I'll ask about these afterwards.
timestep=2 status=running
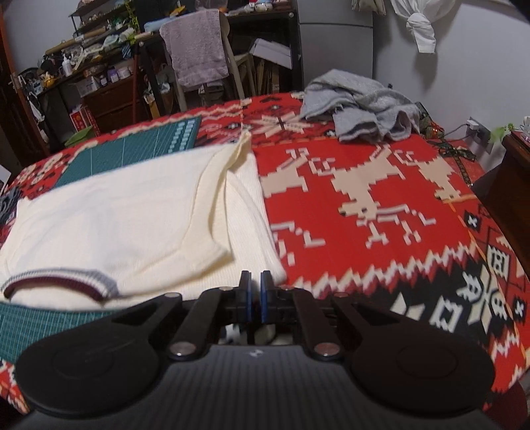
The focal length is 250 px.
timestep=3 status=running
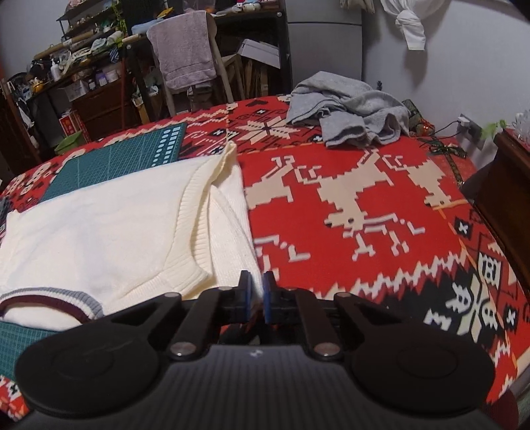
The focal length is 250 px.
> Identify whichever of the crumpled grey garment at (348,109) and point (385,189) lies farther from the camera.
the crumpled grey garment at (348,109)
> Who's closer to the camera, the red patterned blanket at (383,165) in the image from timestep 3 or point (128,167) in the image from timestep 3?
the red patterned blanket at (383,165) in the image from timestep 3
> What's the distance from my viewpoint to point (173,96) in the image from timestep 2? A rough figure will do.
~64 inches
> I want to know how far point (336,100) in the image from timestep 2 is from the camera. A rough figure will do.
~13 inches
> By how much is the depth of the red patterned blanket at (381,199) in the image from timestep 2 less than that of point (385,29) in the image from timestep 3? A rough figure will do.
30 inches
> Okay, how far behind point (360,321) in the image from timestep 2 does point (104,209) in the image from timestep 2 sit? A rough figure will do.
~7 inches
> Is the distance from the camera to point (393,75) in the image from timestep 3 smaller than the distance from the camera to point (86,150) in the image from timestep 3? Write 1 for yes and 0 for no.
0
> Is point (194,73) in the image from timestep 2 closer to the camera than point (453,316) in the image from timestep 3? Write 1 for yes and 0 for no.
0
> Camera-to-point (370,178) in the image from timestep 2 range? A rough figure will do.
~10 inches
